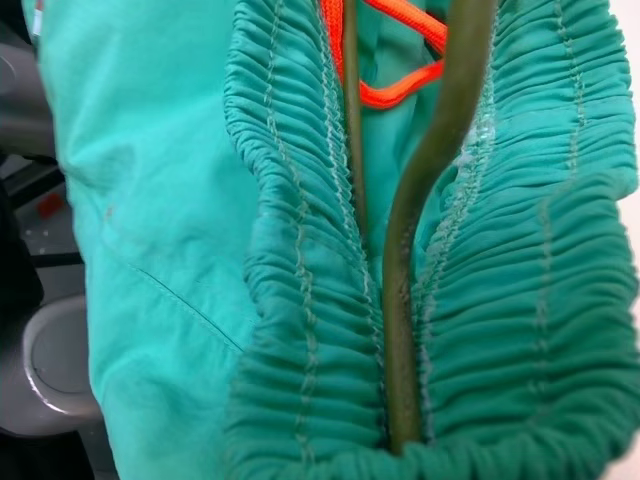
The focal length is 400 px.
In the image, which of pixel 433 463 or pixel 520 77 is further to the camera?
pixel 520 77

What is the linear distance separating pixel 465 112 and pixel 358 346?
0.176 feet

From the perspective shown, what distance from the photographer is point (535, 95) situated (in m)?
0.089

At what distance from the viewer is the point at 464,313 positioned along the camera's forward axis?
0.287 feet

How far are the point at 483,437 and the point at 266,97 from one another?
89mm

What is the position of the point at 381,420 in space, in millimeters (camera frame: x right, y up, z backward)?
(15, -40, -87)

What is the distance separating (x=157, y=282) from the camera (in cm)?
11.8

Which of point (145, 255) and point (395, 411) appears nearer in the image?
point (395, 411)

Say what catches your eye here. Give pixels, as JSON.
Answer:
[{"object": "wire hanger", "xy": [424, 189]}, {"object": "gathered waistband", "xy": [301, 300]}]

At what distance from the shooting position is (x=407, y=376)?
86 mm

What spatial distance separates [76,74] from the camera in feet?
0.455

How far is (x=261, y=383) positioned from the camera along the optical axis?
7.9cm

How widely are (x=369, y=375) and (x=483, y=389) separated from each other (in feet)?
0.079

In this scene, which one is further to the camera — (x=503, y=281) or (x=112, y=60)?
(x=112, y=60)

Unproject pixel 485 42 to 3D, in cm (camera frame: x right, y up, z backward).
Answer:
(2.8, 3.3, -6.5)

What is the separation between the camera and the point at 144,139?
0.386 ft

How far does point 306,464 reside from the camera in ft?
0.248

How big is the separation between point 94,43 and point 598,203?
0.162m
